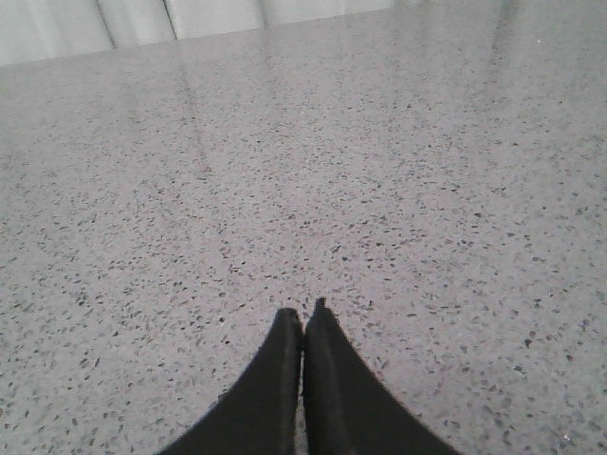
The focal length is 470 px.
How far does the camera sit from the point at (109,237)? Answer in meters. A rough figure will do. 0.24
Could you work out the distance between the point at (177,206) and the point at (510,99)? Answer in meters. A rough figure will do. 0.23
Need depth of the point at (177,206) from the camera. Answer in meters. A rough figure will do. 0.25
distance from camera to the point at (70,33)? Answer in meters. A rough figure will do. 0.52
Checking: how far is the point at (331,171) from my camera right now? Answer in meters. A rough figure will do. 0.26
